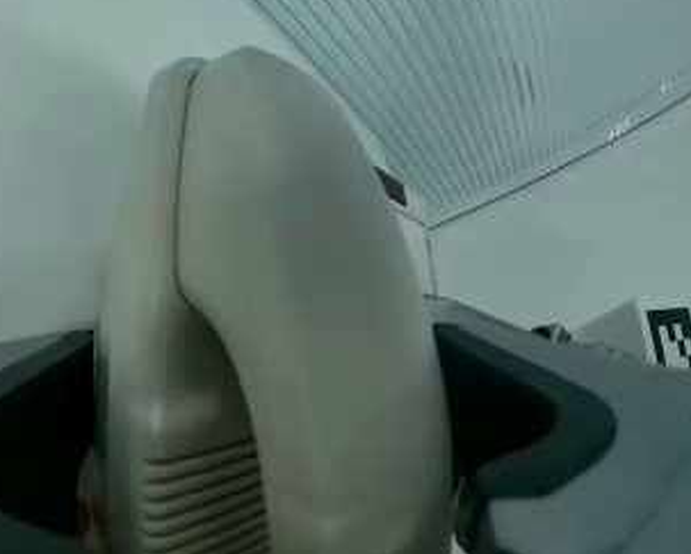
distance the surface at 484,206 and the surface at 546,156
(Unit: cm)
about 20.5 cm
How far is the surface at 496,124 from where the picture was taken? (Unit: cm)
about 63.7 cm
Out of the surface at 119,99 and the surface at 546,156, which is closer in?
the surface at 119,99
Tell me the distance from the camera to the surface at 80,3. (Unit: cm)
about 10.3 cm
